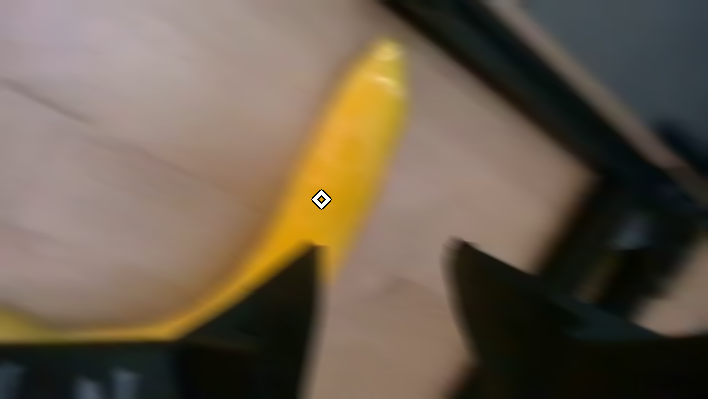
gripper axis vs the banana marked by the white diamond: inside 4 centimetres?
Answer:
Yes
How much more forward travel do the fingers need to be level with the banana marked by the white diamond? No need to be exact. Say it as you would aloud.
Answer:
Five centimetres
